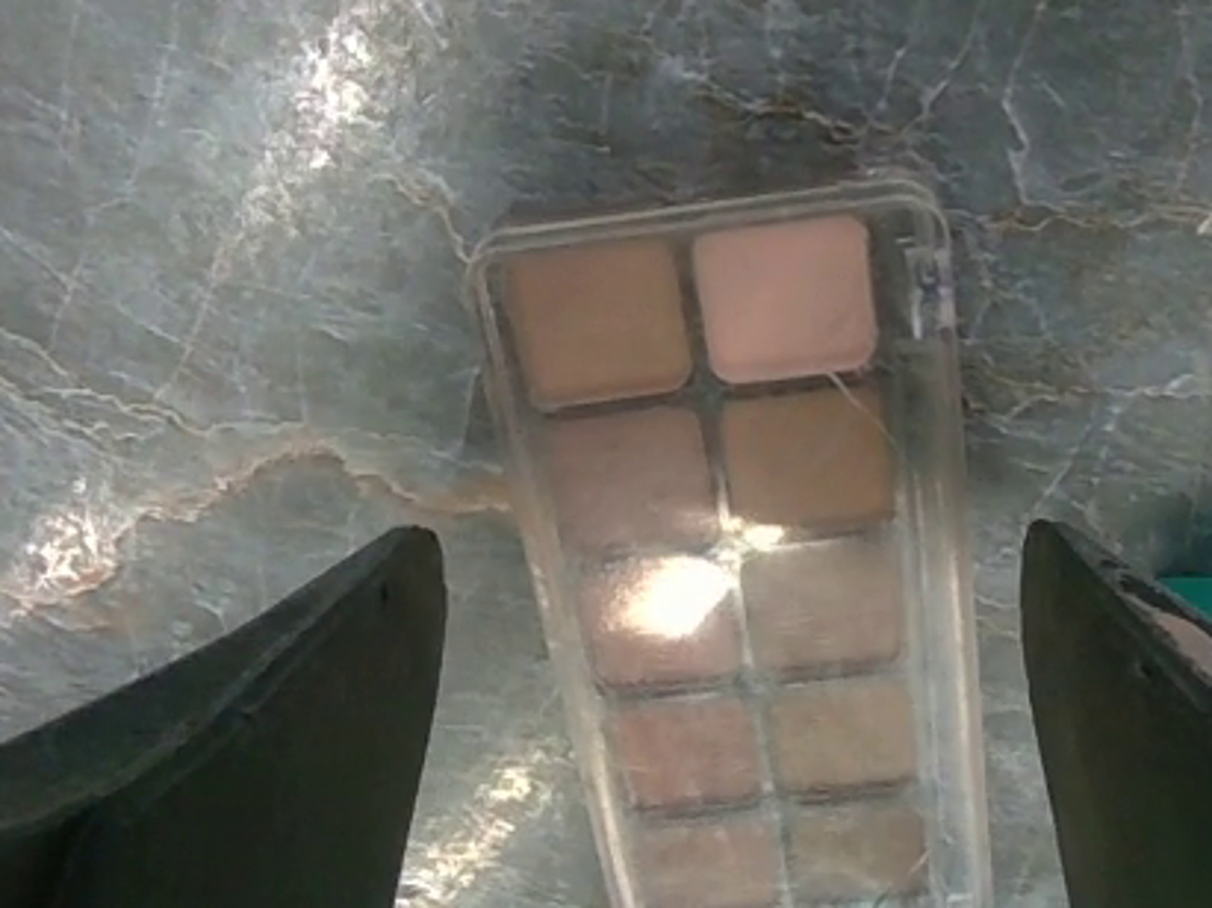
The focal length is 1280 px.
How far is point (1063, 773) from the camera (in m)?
0.129
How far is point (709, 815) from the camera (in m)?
0.180
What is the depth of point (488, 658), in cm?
16.9
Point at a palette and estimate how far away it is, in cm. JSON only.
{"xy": [718, 334], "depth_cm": 14.8}
